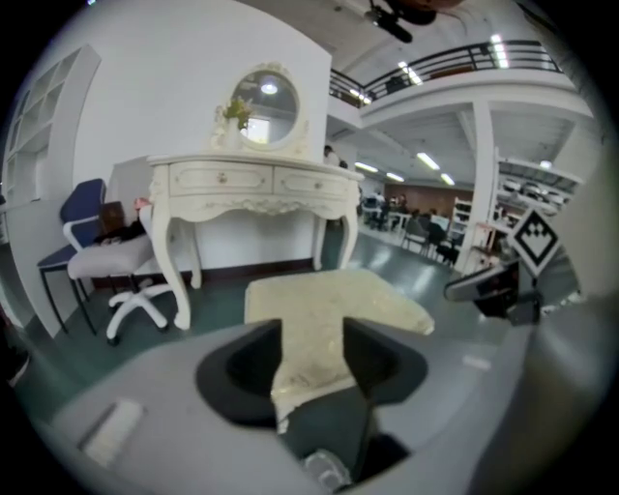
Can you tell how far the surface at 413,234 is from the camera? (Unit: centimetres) Its depth is about 231.5 cm.
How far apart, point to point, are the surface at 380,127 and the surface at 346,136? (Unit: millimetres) Roughly 1057 mm in a straight line.
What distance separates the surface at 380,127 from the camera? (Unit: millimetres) Depth: 2381 mm.
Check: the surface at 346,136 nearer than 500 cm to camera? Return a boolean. True
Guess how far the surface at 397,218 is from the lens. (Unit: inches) Approximately 213.1 in.
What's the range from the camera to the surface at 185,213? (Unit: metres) The camera is 0.424 m from the surface at 185,213.
